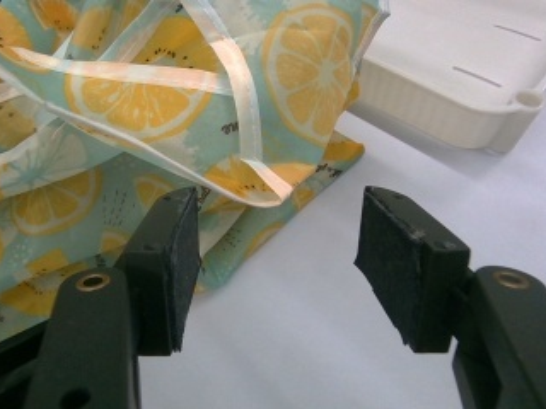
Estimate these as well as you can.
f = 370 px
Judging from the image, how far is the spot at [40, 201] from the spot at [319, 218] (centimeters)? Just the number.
14.5

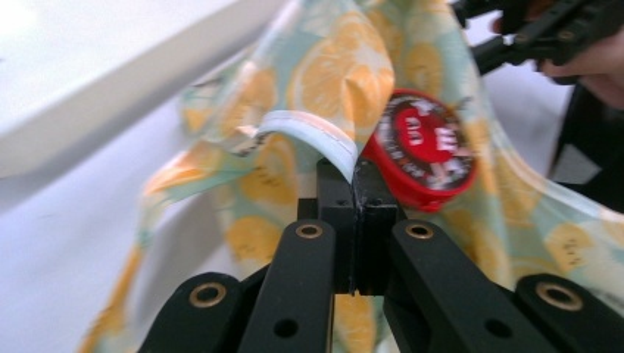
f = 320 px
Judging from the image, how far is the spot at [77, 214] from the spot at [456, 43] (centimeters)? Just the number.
21.9

